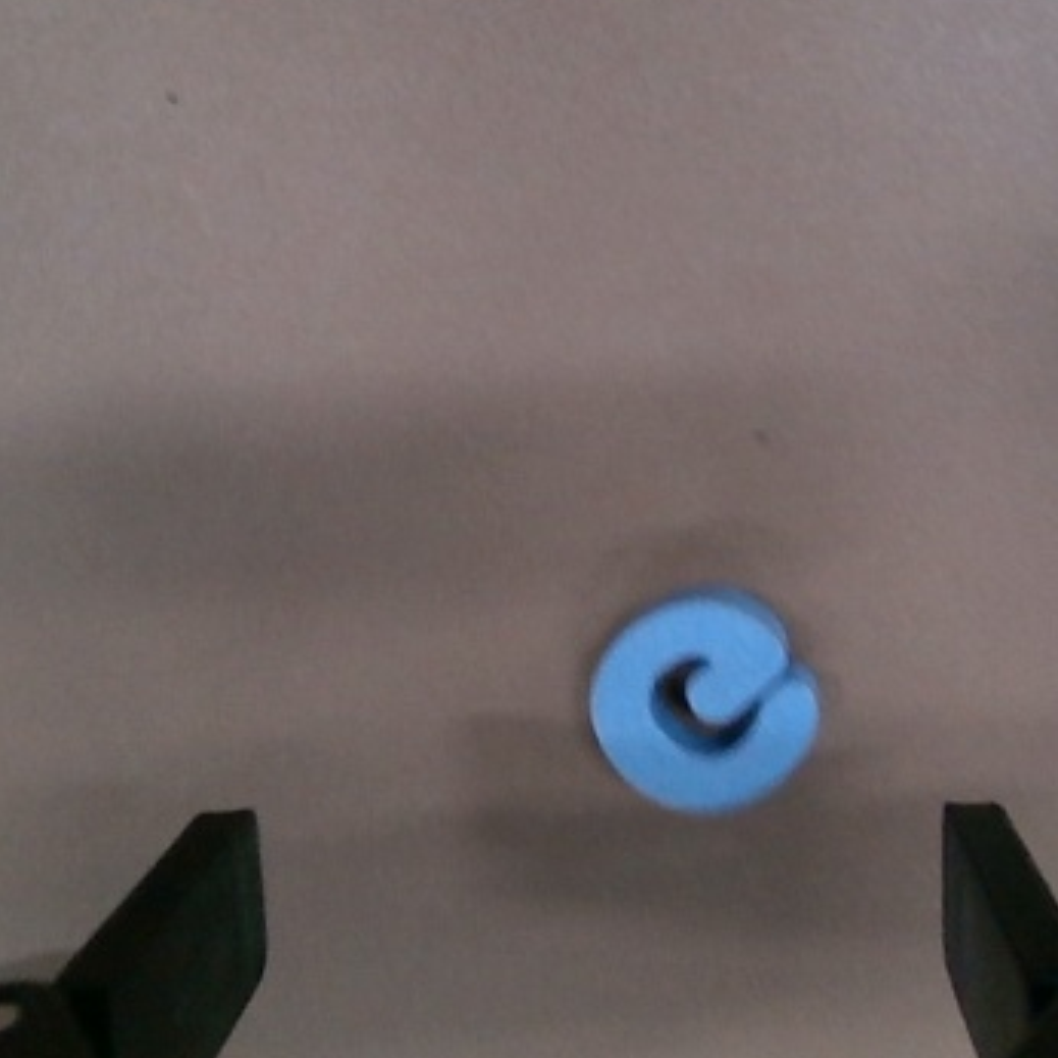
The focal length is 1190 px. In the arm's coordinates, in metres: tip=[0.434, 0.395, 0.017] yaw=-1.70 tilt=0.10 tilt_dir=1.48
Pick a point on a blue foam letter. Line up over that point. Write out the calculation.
Blue foam letter: at (701, 707)
Where the gripper would land: (619, 775)
Gap right in the image: about 0.013 m
Gap up in the image: about 0.014 m
Image right, in the arm's axes = (cos(yaw), sin(yaw)) = (cos(-1.70), sin(-1.70)) = (-0.129, -0.992)
Image up, in the arm's axes = (-sin(yaw), cos(yaw)) = (0.992, -0.129)
Move = gap right * image right + gap up * image up = 0.013 * (-0.129, -0.992) + 0.014 * (0.992, -0.129) = (0.012, -0.015) m
New position = tip + move = (0.434, 0.395) + (0.012, -0.015) = (0.446, 0.380) m
Distance to move = sqrt(0.012^2 + (-0.015)^2) = 0.019 m
Lined up to begin with (within 0.02 m)? 0.019 < 0.02, so yes
